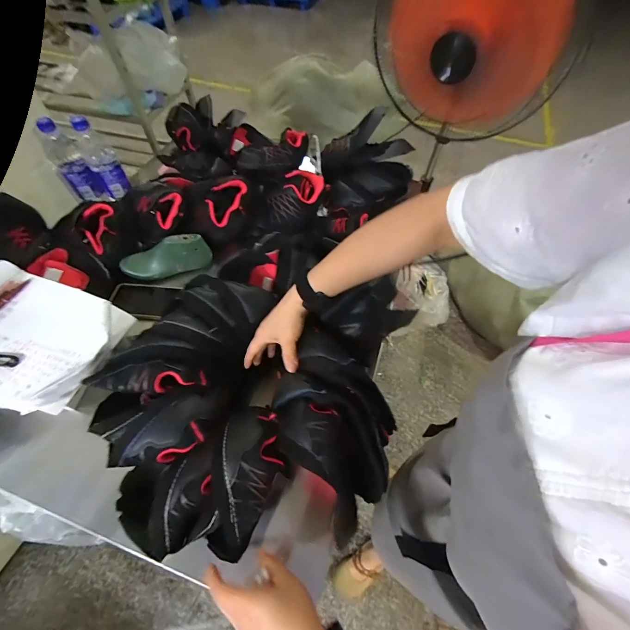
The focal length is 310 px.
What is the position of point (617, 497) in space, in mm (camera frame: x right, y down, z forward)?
(158, 95, 163)

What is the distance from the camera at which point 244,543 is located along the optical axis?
0.370 metres

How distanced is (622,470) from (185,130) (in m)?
1.008

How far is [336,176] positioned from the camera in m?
0.791

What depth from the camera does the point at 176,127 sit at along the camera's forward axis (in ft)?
2.715

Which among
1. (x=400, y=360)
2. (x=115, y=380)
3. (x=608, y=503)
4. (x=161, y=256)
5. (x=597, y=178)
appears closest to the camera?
(x=608, y=503)

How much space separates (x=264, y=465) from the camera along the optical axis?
1.276ft

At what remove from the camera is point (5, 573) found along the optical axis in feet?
3.321

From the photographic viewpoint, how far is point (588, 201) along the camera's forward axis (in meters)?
0.209

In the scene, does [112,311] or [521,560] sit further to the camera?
[112,311]

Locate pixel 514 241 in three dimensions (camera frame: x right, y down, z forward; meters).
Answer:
(0.168, -0.062, 0.262)

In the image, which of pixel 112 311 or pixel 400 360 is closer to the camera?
pixel 112 311

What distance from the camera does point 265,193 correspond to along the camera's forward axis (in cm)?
77.6

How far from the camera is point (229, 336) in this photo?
1.572 feet

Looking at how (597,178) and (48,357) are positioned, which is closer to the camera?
(597,178)

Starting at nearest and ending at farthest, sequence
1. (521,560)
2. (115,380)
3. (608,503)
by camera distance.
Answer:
(608,503), (521,560), (115,380)

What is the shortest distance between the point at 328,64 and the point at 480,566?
187.1cm

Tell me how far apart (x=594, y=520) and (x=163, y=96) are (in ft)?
4.582

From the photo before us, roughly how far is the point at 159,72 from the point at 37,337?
94.5 centimetres

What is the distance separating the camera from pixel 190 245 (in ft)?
2.228

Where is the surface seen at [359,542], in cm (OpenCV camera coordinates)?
(15.3, 78.1, 107.3)

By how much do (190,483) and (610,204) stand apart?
0.456 meters

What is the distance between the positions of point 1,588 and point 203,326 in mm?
1295
